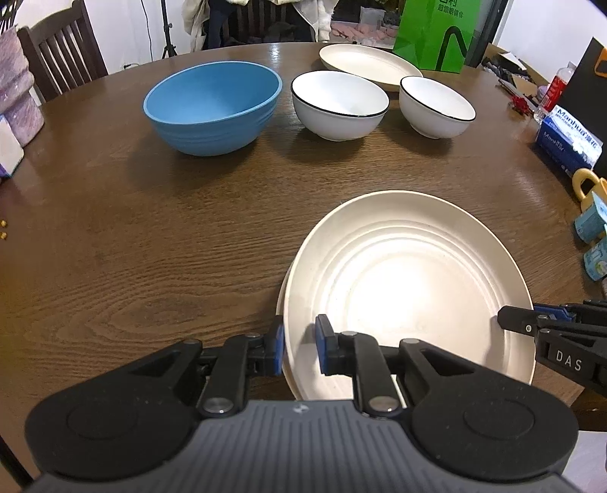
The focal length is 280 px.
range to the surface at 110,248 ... 22.8 centimetres
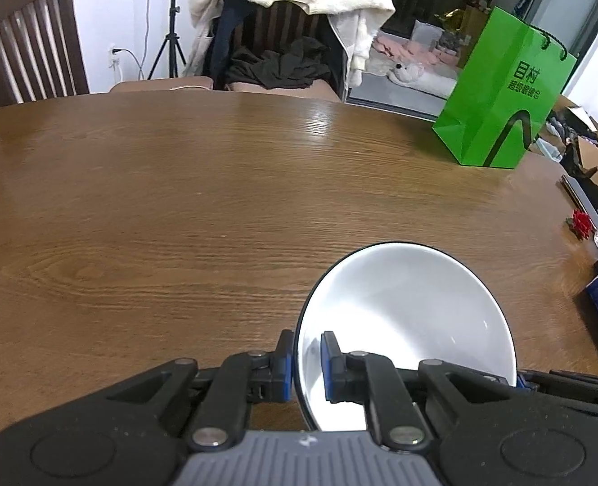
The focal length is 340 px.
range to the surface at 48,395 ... 20.5 centimetres
